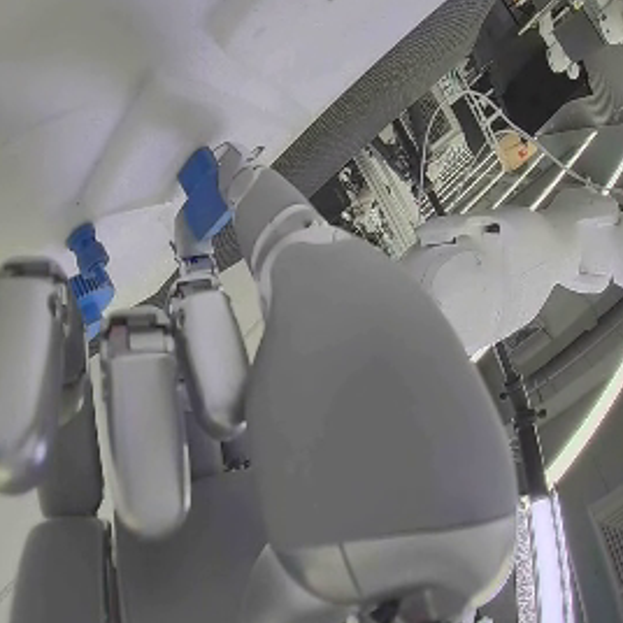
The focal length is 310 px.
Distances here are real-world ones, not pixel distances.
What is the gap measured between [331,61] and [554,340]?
4.26 metres

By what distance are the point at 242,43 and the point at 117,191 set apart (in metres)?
0.07

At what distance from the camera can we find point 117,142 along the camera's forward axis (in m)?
0.08

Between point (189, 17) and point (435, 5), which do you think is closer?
point (189, 17)

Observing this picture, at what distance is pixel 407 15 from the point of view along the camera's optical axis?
146 millimetres

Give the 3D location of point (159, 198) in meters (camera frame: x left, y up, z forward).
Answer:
(0.072, 0.043, 0.134)

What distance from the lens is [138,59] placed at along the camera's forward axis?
0.203 ft

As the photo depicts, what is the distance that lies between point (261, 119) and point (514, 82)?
12.896 ft

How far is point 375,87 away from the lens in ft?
0.91

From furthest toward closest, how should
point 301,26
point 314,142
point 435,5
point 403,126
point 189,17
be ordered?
point 403,126 > point 314,142 > point 435,5 > point 301,26 > point 189,17

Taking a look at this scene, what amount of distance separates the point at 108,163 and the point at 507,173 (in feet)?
17.48

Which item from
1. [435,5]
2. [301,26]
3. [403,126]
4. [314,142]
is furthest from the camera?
[403,126]

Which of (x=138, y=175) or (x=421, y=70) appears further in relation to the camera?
(x=421, y=70)

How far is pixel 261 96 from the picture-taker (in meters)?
0.12

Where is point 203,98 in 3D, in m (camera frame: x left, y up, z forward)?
(0.038, 0.061, 0.097)

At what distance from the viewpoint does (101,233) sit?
0.12 meters

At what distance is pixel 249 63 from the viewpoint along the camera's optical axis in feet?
0.33

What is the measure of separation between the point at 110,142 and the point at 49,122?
0.03 meters

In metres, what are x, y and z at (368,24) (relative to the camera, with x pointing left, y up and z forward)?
(-0.032, 0.113, 0.130)

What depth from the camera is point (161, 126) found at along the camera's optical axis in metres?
0.09

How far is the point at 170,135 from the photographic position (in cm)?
10.0

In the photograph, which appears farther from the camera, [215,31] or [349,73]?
[349,73]

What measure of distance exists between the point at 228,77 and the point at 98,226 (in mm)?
78
